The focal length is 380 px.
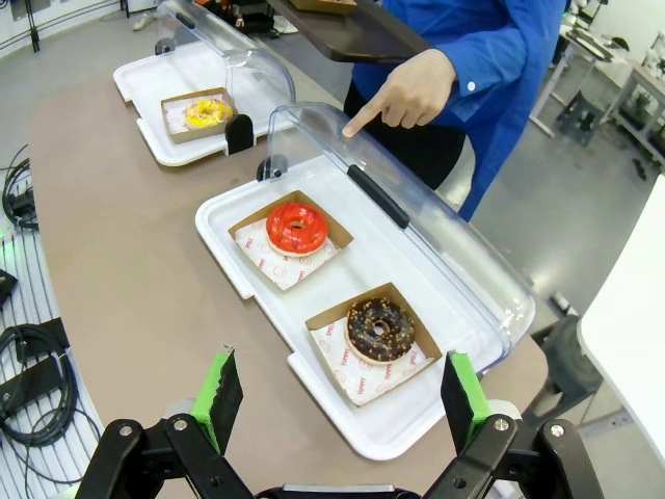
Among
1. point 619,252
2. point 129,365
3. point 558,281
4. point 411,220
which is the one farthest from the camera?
point 619,252

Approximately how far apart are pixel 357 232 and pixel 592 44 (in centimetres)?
311.6

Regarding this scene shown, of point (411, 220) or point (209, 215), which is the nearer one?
point (411, 220)

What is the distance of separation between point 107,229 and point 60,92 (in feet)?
1.80

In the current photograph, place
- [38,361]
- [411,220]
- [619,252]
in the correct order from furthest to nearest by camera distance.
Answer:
[619,252] → [38,361] → [411,220]

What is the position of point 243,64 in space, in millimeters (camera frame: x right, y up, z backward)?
(-151, 325, -565)

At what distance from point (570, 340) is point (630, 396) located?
2.321ft

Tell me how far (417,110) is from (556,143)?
3.01m

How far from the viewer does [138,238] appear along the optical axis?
0.54m

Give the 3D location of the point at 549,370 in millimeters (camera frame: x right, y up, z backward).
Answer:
(801, -418, -1190)

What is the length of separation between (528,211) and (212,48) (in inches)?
83.88

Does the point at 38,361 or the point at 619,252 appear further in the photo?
the point at 619,252

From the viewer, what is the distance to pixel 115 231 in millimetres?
537

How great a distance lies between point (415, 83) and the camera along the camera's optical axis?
1.340 feet

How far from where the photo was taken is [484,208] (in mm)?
2065

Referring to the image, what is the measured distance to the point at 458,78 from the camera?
1.411ft

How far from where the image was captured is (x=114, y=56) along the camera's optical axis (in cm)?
225.2

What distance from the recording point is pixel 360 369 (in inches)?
18.64

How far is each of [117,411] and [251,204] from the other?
14.60 inches

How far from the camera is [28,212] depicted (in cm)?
67.4

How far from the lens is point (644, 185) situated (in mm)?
2785

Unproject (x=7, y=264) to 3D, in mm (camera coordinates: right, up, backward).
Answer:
(-719, -15, -606)

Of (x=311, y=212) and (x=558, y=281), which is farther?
(x=558, y=281)
